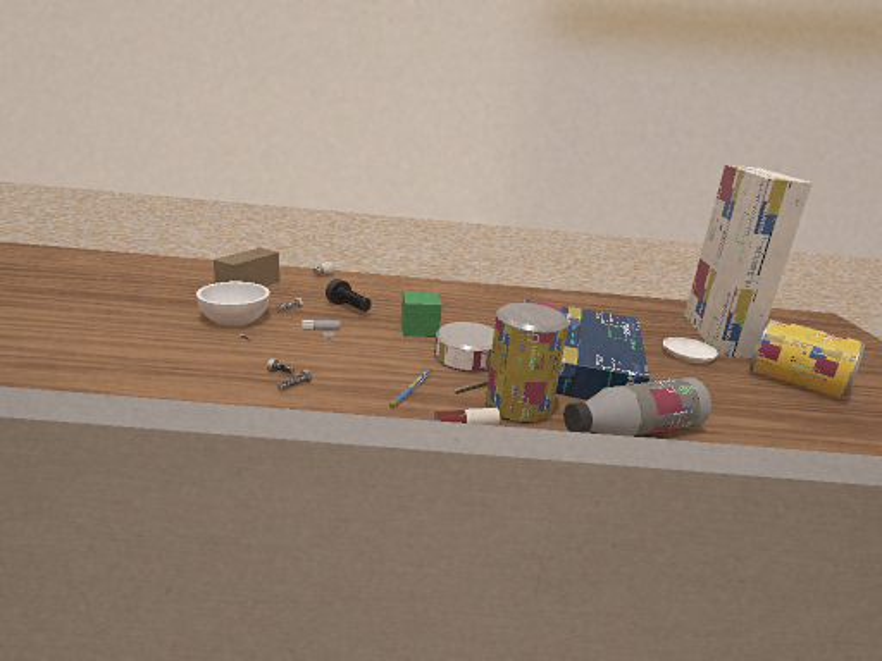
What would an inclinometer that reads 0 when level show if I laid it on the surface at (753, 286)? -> 90°
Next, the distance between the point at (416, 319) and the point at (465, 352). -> 116 millimetres
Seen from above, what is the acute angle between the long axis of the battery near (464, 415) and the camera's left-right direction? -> 15°
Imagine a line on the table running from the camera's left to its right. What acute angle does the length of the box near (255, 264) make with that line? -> 62°
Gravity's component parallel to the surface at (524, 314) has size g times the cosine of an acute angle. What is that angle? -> 89°
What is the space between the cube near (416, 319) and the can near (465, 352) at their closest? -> 28 millimetres
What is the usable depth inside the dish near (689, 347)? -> 10 millimetres
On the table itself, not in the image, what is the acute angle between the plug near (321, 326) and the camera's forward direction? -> 75°
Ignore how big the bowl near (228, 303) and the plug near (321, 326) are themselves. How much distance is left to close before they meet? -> 52 millimetres
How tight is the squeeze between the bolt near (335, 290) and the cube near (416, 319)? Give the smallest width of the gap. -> 47 millimetres
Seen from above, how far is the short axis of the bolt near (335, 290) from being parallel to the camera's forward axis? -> 45°
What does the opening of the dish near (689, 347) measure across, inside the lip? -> 68 millimetres
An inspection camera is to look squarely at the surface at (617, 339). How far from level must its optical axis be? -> 90°
